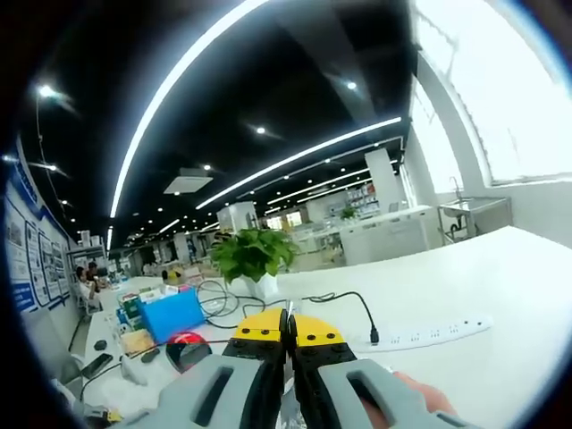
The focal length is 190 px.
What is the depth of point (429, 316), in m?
0.31
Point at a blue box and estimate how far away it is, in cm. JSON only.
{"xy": [167, 316], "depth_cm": 45.8}
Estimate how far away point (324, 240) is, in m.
4.25
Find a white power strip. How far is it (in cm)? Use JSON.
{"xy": [402, 340], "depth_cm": 27.8}
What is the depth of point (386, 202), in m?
4.74
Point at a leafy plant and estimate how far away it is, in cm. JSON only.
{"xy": [253, 254], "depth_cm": 70.9}
